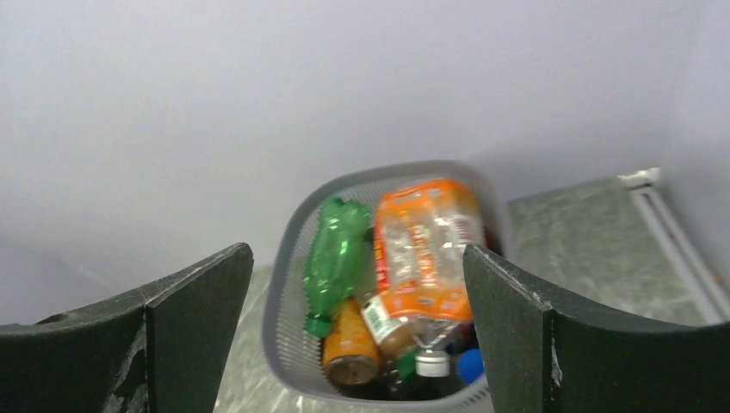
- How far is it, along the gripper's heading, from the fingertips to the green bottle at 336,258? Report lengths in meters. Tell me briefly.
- Looks like 0.145 meters.
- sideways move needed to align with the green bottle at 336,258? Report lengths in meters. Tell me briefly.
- Roughly 0.035 meters to the left.
